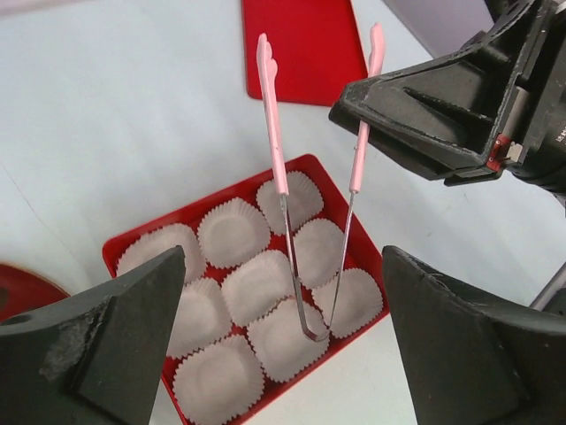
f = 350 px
<question>Relative to the camera, is the surface at column 112, row 302 nearer than the surface at column 295, row 340? Answer yes or no.</question>
<answer>yes</answer>
<question>I'd like to know the distance between the surface at column 401, row 307 and the surface at column 295, row 340.</question>
<answer>approximately 0.260m</answer>
<question>What is the depth value of the surface at column 434, row 397?</question>
<answer>approximately 0.098m</answer>
<question>What depth would a depth sensor at the camera report for the surface at column 401, row 307?</question>
<answer>approximately 0.125m</answer>
<question>Give me the depth of the surface at column 521, row 258.</question>
<answer>approximately 0.508m</answer>
<question>For this image, determine the depth of the surface at column 423, row 391.</question>
<answer>approximately 0.106m</answer>
<question>What is the depth value of the surface at column 50, row 409?</question>
<answer>approximately 0.070m</answer>
<question>What's the straight distance from the surface at column 50, row 409 over to the surface at column 423, row 391?</question>
<answer>approximately 0.098m</answer>
